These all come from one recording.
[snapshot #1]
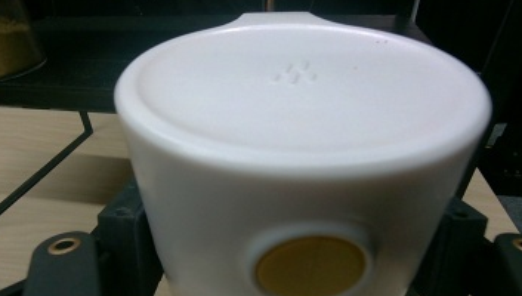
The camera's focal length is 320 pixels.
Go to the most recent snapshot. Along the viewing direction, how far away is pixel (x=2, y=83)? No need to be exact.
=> about 7 in
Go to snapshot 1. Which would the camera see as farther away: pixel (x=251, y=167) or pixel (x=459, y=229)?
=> pixel (x=459, y=229)
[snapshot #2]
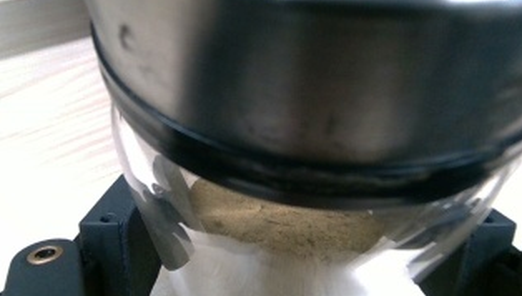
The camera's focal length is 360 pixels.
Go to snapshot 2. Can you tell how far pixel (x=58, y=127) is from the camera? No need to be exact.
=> about 8 in
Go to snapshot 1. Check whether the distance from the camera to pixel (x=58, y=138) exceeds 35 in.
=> no
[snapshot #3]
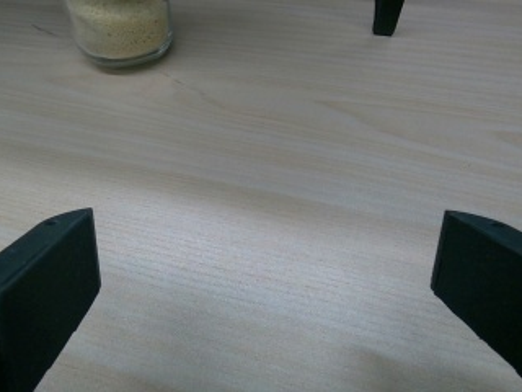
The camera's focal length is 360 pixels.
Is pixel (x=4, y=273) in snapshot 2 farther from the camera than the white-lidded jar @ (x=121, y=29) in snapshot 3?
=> no
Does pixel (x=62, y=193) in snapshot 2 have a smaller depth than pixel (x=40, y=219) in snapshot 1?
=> yes
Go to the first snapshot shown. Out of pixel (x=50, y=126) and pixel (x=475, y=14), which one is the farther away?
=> pixel (x=475, y=14)
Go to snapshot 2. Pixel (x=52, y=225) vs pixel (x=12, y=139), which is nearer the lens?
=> pixel (x=52, y=225)
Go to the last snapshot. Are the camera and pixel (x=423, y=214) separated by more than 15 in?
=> no
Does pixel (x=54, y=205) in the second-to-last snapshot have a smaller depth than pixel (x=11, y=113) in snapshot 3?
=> yes
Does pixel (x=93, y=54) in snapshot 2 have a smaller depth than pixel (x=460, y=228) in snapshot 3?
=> no
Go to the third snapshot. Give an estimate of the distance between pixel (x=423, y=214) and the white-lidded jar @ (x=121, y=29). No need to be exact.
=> about 10 in
